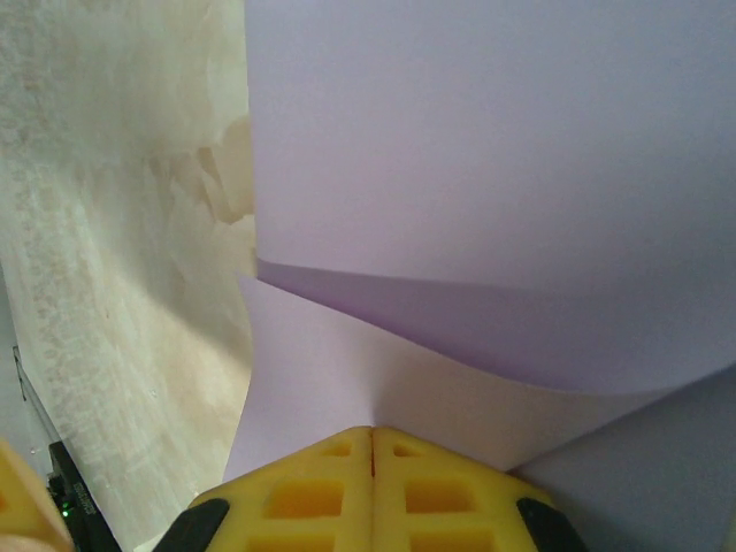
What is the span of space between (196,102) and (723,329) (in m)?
0.125

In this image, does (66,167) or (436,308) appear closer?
(436,308)

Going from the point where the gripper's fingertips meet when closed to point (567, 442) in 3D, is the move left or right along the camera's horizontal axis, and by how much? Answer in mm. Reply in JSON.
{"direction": "right", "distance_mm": 28}

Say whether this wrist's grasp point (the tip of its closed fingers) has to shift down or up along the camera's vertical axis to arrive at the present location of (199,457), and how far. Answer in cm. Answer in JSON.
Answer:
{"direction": "down", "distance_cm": 3.2}

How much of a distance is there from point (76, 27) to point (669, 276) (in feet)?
0.731

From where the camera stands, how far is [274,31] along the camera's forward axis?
0.094m

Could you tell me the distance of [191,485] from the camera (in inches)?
7.36

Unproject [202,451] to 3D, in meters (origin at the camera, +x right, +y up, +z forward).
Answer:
(-0.062, -0.064, 0.170)

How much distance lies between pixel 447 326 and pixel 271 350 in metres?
0.057

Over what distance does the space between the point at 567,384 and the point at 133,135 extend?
159mm

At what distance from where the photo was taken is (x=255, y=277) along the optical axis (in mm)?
118

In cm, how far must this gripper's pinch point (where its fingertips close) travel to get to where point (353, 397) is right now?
1.2

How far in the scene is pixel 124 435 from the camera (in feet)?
0.825

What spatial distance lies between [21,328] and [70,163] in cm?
36.4

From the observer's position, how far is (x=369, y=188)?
0.084 metres

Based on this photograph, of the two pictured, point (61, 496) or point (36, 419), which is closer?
point (61, 496)

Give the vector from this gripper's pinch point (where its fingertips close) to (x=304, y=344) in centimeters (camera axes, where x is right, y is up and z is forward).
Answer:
(-1.6, 2.0, 1.4)

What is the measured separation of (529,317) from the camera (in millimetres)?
66

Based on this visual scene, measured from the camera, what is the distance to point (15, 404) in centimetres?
59.4

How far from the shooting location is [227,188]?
11.9 centimetres

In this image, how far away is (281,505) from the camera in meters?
0.071

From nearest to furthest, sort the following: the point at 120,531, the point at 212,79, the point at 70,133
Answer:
the point at 212,79
the point at 70,133
the point at 120,531

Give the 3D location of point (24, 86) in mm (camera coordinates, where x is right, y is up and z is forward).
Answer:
(-200, 113, 261)

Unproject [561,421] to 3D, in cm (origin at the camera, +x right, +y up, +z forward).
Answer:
(2.8, -2.0, 6.5)

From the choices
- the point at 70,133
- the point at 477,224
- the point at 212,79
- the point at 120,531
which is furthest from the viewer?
the point at 120,531

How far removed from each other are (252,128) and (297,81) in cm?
2.0

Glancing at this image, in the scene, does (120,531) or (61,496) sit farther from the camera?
(61,496)
